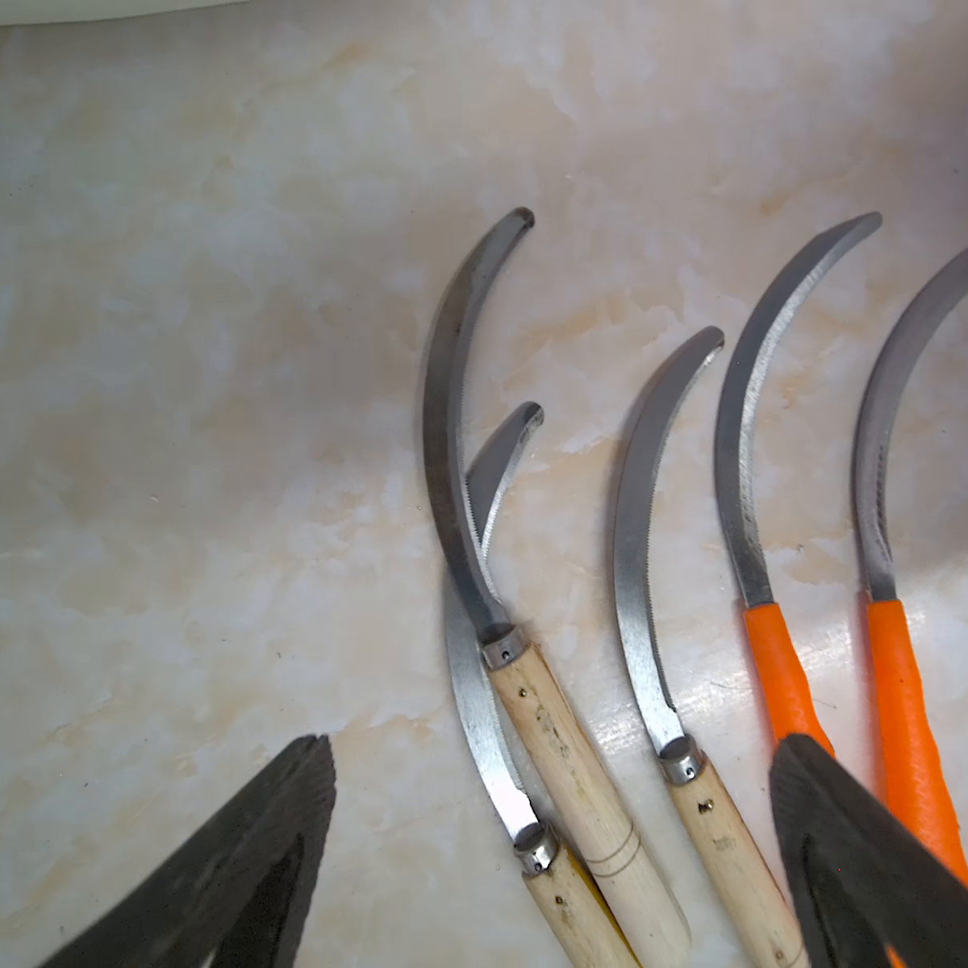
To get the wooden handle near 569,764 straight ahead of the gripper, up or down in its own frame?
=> down
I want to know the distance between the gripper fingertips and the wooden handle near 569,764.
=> 11.9 centimetres
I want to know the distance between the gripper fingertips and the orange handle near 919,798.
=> 21.2 centimetres
